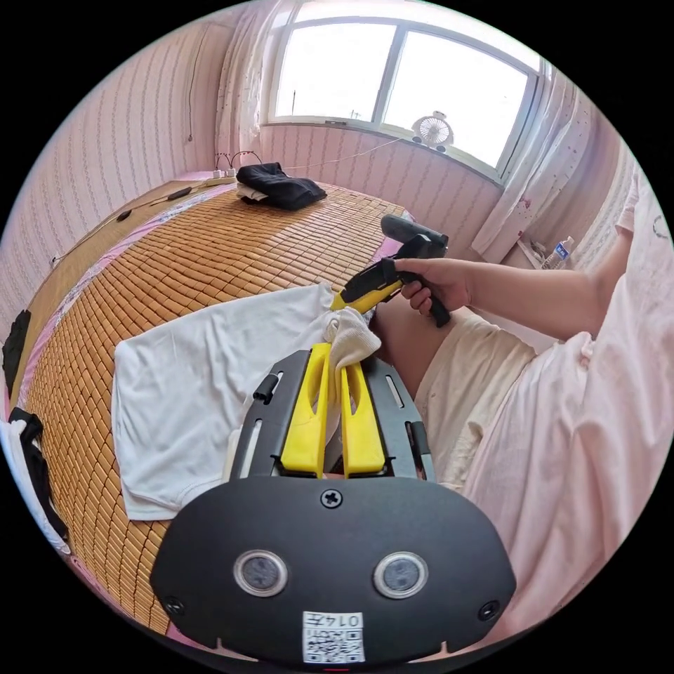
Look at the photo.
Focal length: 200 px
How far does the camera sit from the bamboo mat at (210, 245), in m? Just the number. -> 0.502
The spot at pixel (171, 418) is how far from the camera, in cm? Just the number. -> 23.7
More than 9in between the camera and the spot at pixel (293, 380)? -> Nope
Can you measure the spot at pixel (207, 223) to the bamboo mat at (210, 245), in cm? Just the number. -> 19.7
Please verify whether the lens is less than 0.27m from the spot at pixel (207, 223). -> Nope
